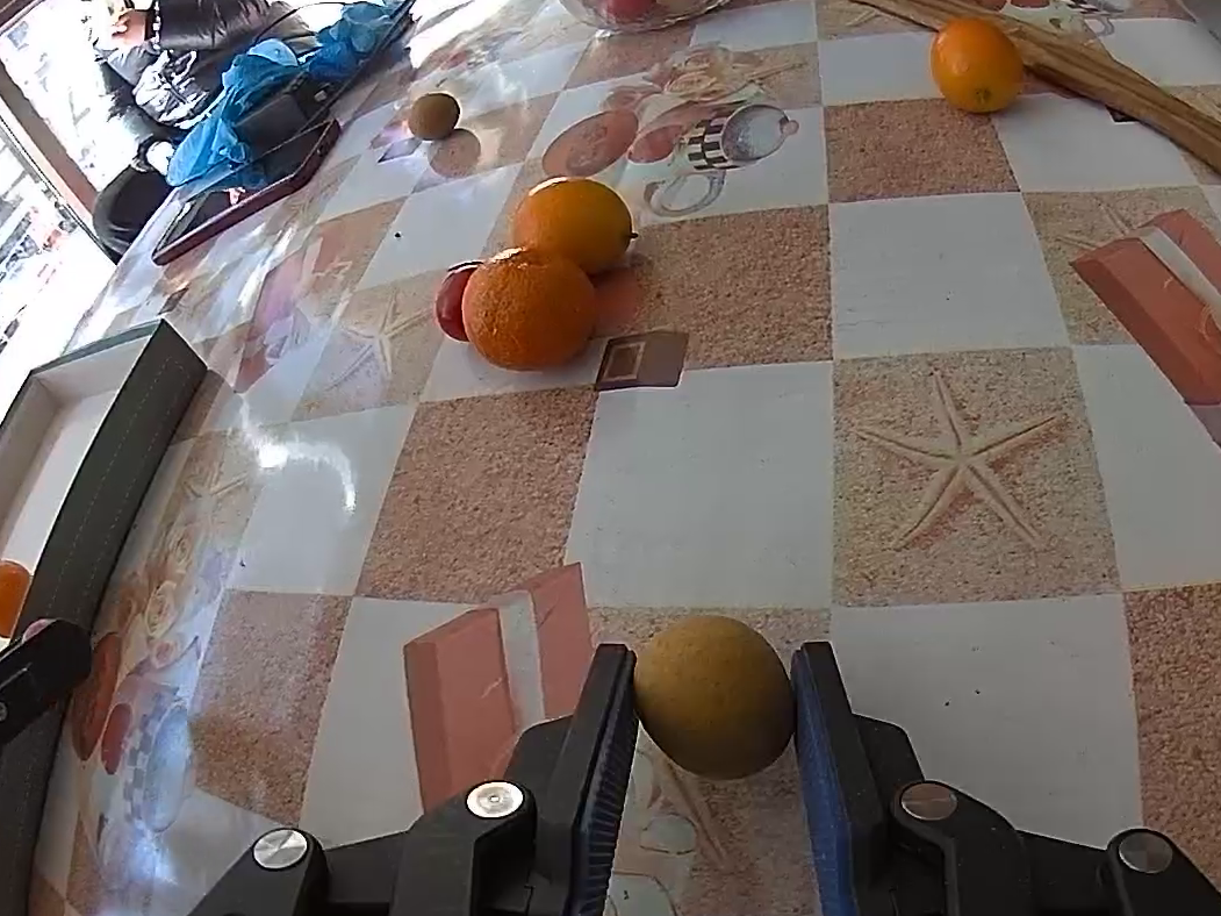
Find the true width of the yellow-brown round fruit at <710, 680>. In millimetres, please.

24 millimetres.

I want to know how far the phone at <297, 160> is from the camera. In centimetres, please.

37.1 centimetres.

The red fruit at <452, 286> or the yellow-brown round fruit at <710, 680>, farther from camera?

The red fruit.

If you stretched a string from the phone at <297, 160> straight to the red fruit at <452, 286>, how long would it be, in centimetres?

28.8 centimetres.

